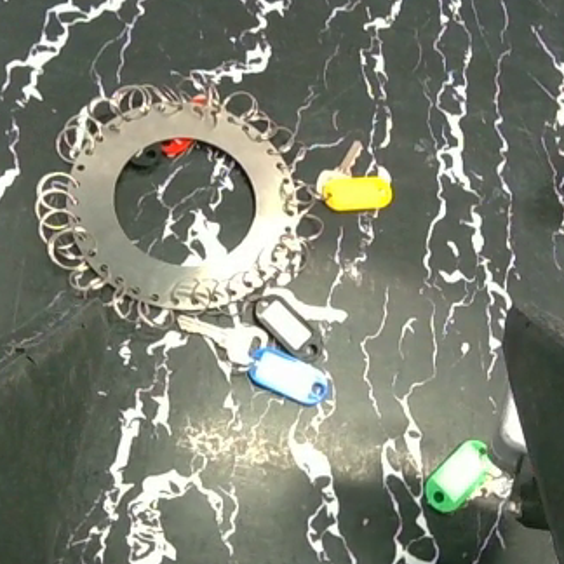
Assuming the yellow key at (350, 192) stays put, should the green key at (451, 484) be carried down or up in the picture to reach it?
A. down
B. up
B
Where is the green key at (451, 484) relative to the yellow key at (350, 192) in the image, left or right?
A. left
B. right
B
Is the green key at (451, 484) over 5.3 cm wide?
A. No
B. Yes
A
